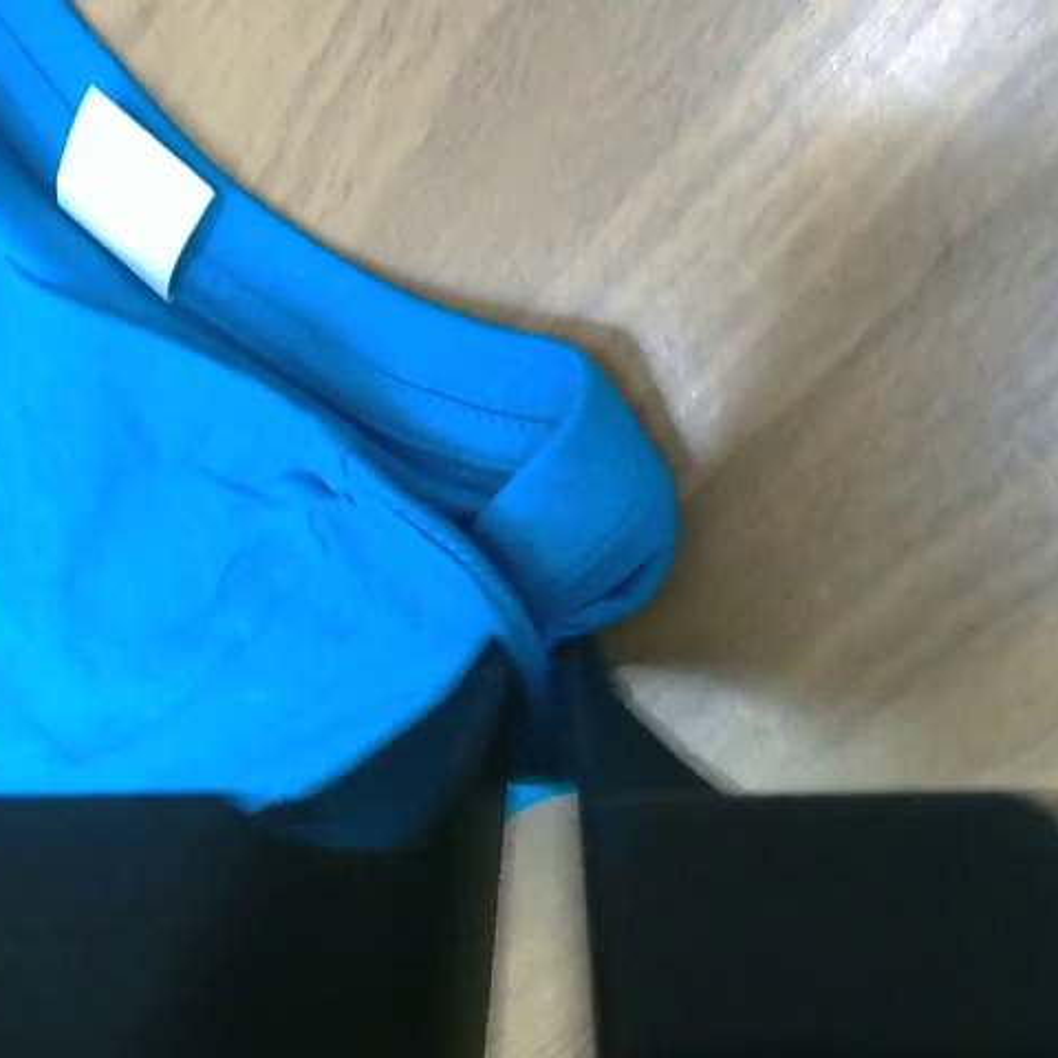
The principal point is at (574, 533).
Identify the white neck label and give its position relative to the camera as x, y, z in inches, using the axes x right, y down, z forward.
[-2.9, -2.2, 5.7]

